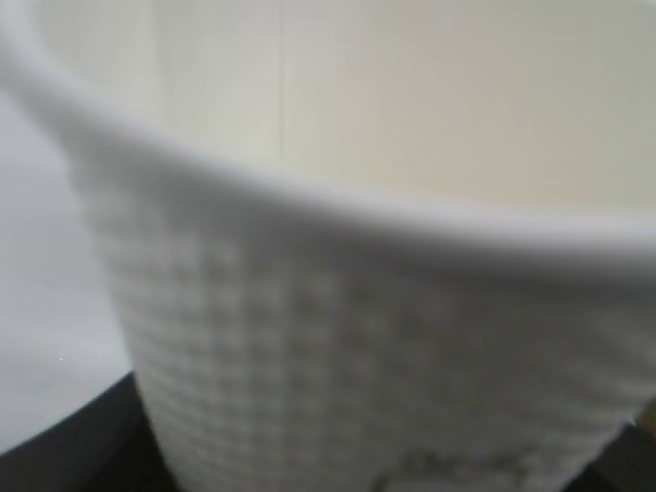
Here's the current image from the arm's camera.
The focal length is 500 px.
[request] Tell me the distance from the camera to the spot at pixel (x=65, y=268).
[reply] I'd estimate 26.6 cm.
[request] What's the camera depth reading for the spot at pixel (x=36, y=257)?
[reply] Roughly 26.8 cm.
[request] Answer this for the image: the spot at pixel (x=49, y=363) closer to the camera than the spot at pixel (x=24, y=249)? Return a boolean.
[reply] true
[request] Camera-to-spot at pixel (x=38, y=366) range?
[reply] Around 21.4 cm.
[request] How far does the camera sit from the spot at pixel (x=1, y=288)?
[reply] Its depth is about 24.4 cm.
